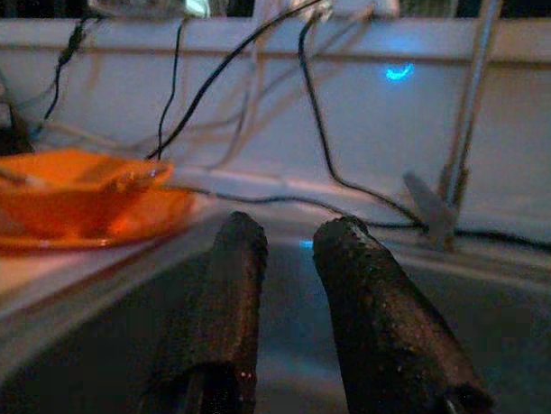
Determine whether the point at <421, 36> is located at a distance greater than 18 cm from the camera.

Yes.

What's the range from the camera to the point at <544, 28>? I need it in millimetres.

326 mm.

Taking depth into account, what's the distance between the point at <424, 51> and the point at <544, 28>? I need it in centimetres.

9.9 cm.

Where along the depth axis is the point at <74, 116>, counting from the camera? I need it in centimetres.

54.1 cm.

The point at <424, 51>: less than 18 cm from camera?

No.

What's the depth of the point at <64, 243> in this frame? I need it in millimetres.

288 mm.

